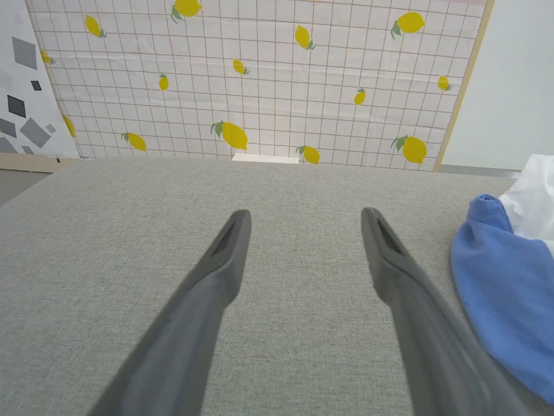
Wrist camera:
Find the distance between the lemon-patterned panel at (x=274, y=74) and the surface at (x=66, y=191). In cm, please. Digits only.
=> 62.8
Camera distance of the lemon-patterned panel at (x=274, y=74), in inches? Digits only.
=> 31.5
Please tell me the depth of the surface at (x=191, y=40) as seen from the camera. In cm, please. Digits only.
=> 77.1
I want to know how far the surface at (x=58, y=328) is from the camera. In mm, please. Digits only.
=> 200
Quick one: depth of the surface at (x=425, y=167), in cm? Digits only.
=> 90.9
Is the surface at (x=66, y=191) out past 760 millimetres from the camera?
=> nope
